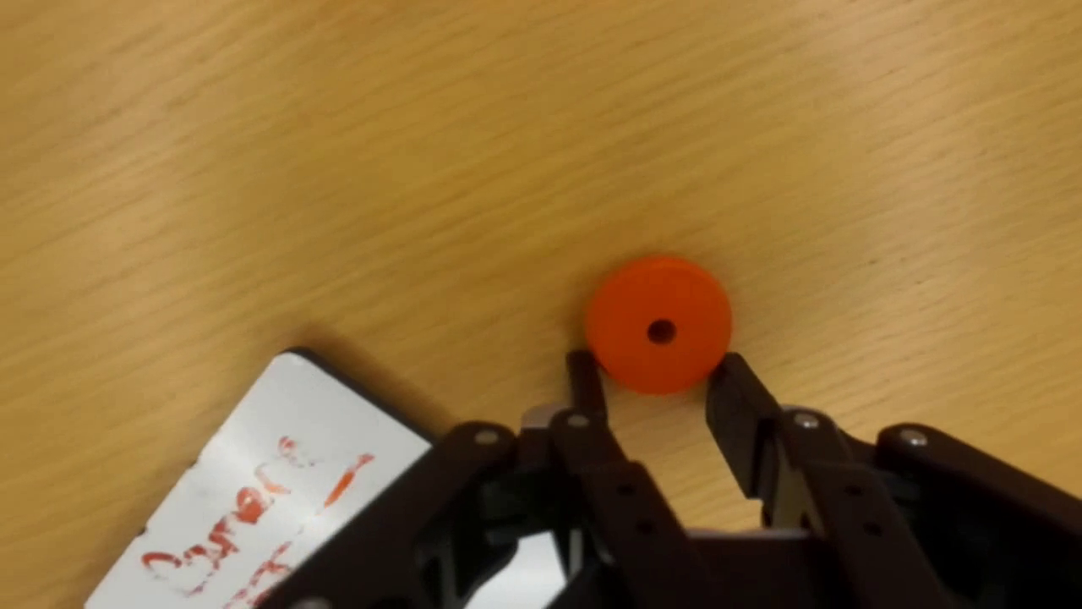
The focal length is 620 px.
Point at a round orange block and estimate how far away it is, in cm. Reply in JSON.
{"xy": [659, 311], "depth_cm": 15.8}
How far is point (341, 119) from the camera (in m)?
0.149
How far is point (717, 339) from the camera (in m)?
0.160
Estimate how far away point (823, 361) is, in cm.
17.6
